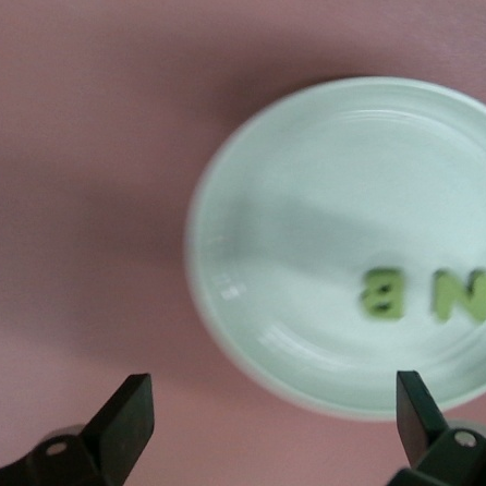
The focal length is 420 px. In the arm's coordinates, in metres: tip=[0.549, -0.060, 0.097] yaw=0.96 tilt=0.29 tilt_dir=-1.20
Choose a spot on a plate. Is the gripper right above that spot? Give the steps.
Plate: at (368, 197)
Spot straight below the gripper: (308, 271)
Offset right in the picture ≈ 0.033 m
Offset up in the picture ≈ 0.047 m
Picture right, in the arm's axes = (cos(yaw), sin(yaw)) = (cos(0.96), sin(0.96)) = (0.574, 0.819)
Picture up, in the arm's axes = (-sin(yaw), cos(yaw)) = (-0.819, 0.574)
Move = offset right * picture right + offset up * picture up = 0.033 * (0.574, 0.819) + 0.047 * (-0.819, 0.574) = (-0.020, 0.054) m
Target = tip + move = (0.549, -0.060) + (-0.020, 0.054) = (0.529, -0.006) m
Distance to move = sqrt((-0.020)^2 + 0.054^2) = 0.058 m
Lined up (within 0.02 m)? 0.058 >= 0.02, so no
